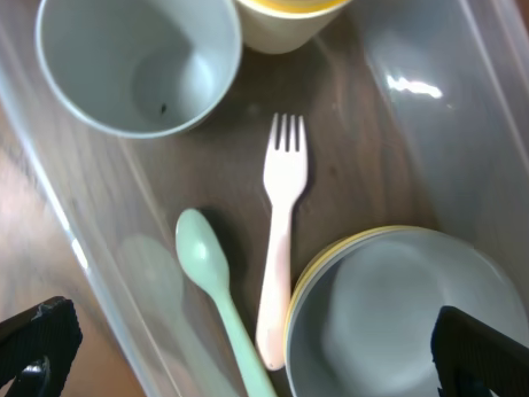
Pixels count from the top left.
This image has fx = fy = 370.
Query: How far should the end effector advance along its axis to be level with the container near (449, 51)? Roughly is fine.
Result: About 19 cm.
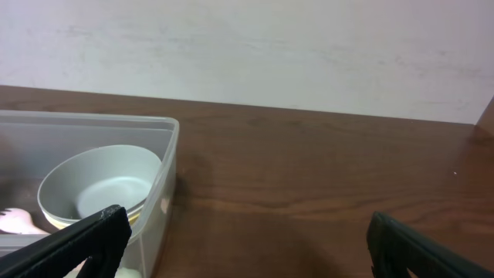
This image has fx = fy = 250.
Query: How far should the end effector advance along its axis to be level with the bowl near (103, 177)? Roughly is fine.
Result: About 18 cm.
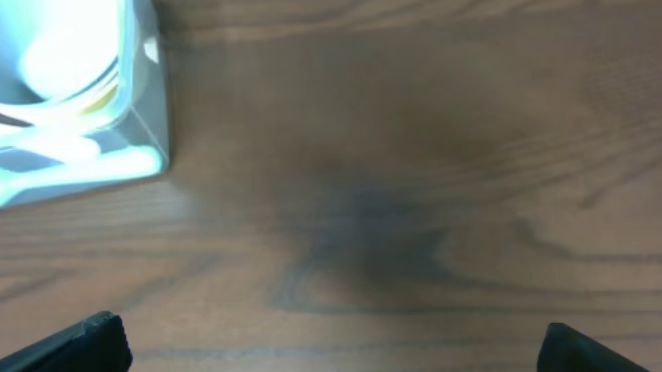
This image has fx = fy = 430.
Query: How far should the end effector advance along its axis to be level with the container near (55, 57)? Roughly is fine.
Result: About 28 cm.
